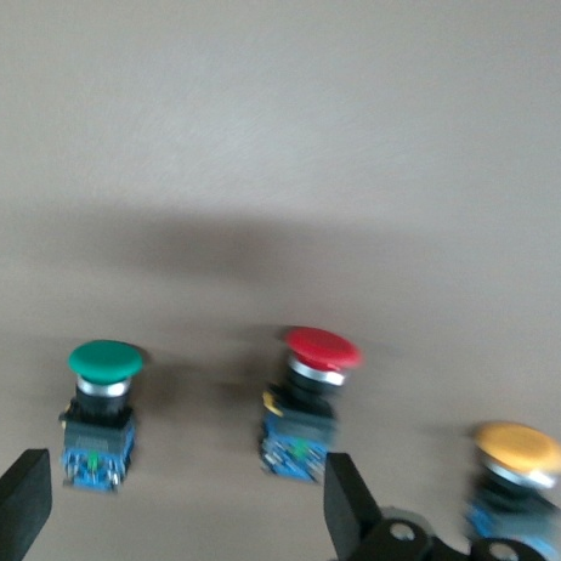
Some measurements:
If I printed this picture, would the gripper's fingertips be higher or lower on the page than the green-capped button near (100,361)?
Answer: Lower.
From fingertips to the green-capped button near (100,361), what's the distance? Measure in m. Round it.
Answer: 0.10 m.
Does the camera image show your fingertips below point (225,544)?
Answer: No.
